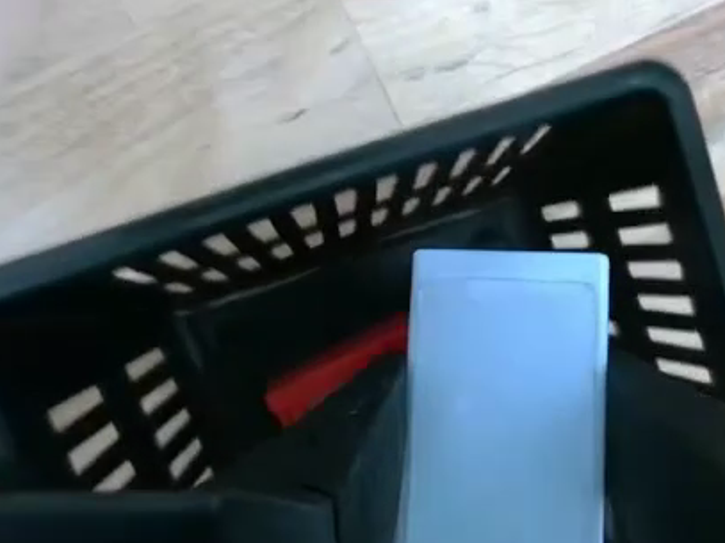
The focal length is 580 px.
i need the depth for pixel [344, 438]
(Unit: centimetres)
Close to 7.2 centimetres.
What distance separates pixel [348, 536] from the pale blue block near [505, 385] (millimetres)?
Close to 37 millimetres.
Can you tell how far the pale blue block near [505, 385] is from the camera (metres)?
Roughly 0.091 metres from the viewpoint.
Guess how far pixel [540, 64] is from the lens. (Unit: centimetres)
It's roughly 13.6 centimetres from the lens.
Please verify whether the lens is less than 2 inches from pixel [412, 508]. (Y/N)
N
